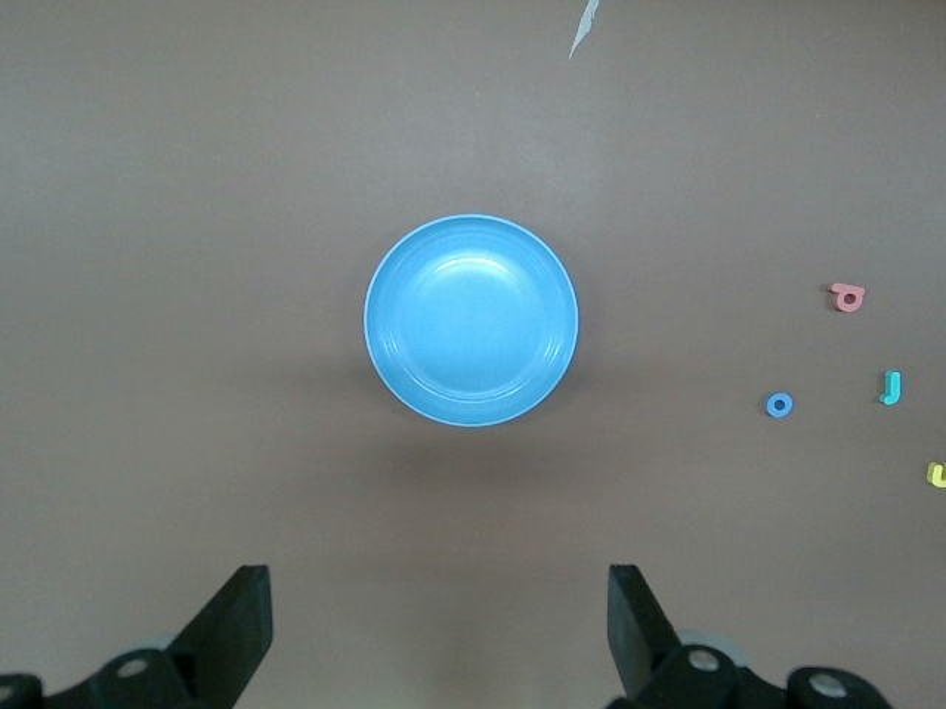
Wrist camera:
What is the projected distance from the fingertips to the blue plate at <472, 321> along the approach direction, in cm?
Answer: 38.8 centimeters along the approach axis.
